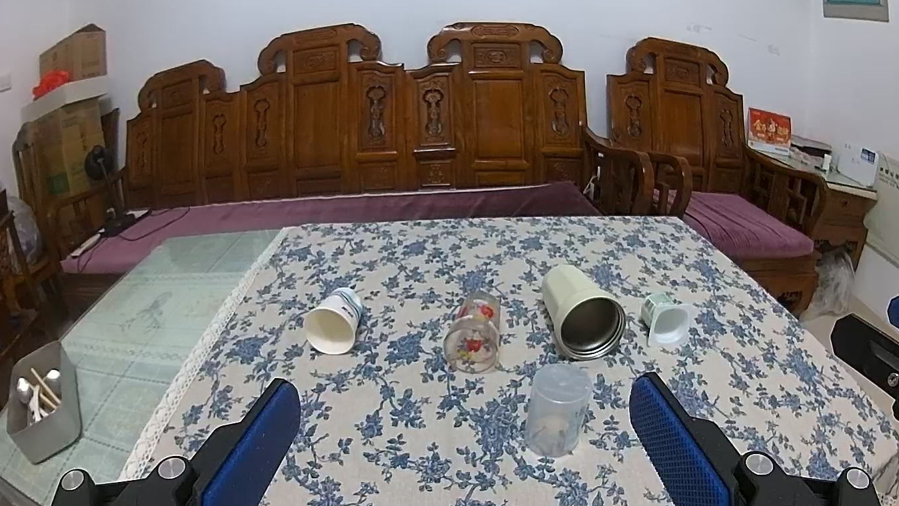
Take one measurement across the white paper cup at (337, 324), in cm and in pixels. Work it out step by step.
Physical size ≈ 7.0 cm
Endpoints: (320, 303), (354, 345)
Apparent size = sqrt((354 - 320)^2 + (345 - 303)^2) = 54 px
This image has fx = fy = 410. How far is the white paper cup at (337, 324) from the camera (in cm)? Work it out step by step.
Distance = focal length * physical size / apparent size = 410 * 7.0 / 54 = 53.1 cm
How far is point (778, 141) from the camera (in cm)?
148.3
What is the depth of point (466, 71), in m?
1.454
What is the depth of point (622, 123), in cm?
152.4
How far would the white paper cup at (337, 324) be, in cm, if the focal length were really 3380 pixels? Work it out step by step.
Distance = focal length * physical size / apparent size = 3380 * 7.0 / 54 = 438.1 cm
